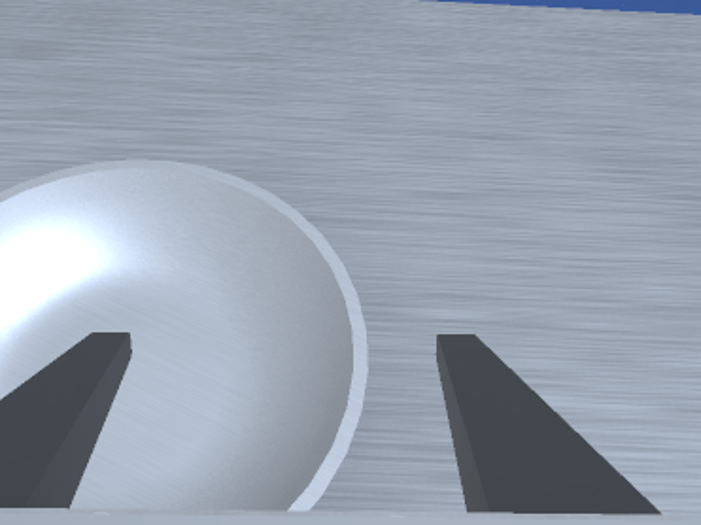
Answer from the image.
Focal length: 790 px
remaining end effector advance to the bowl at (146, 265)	4.6 cm
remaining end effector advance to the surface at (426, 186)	8.3 cm
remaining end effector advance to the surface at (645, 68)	13.7 cm
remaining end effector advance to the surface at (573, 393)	2.8 cm
